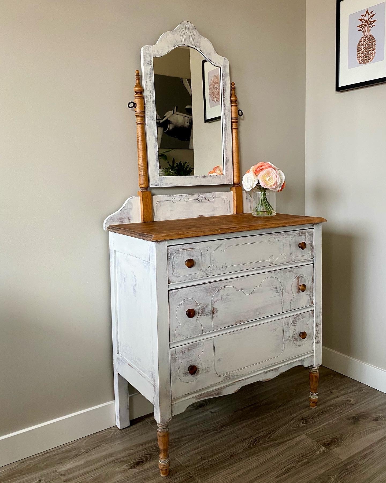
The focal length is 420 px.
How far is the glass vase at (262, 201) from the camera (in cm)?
215.0
